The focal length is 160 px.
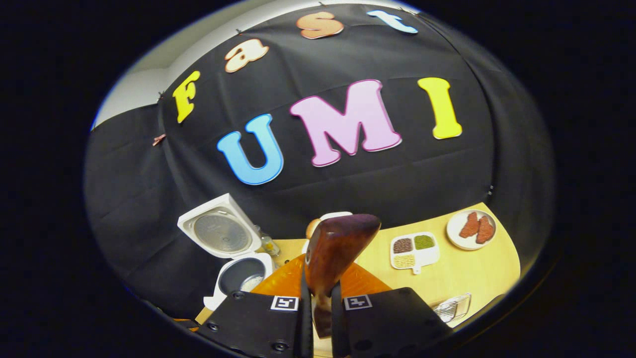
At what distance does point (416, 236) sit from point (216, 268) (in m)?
1.33

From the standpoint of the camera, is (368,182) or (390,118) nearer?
(390,118)

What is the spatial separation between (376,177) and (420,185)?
0.21 metres

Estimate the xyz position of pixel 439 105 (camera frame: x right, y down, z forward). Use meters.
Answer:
(0.488, -0.357, 0.429)

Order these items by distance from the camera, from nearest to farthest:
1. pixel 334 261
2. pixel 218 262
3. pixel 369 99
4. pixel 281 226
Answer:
pixel 334 261 < pixel 369 99 < pixel 281 226 < pixel 218 262

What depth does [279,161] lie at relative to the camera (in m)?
0.65

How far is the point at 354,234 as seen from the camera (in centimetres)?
6.6

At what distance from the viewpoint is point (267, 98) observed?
1.762 feet

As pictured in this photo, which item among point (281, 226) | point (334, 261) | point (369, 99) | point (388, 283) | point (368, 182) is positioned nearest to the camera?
point (334, 261)

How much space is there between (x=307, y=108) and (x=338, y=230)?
1.897ft

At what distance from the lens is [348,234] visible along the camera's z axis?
0.07 metres

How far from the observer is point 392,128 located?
0.52 metres

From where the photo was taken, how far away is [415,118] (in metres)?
0.48

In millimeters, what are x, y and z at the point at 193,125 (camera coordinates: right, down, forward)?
(-642, -331, 568)

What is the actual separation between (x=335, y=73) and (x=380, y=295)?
66.2 cm

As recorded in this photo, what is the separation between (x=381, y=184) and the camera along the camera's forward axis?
61.6 centimetres

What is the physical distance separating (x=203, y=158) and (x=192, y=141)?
0.414 ft

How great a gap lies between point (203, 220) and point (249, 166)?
36.2cm

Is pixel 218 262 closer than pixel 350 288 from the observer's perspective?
No

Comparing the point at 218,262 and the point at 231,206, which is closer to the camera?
the point at 231,206

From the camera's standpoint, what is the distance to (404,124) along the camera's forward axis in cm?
50.1

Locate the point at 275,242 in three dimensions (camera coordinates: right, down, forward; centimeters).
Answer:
(-23.1, 36.0, 76.6)

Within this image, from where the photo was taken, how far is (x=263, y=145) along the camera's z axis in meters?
0.63
